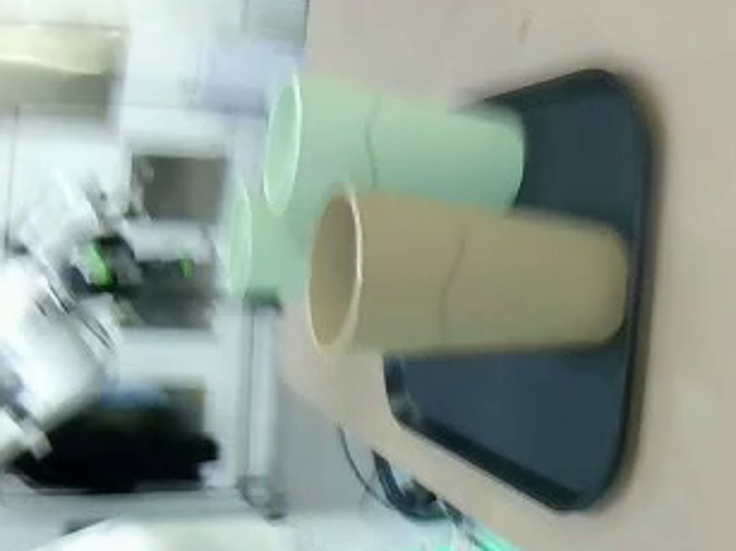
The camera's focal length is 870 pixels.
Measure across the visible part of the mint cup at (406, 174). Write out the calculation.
Physical size ≈ 16.8 cm
Opposite edges: (267, 151), (515, 193)
Size in the image = √((515 − 267)² + (193 − 151)²) = 252 px
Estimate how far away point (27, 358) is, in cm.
96.6
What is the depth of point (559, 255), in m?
0.441
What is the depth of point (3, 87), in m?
3.514
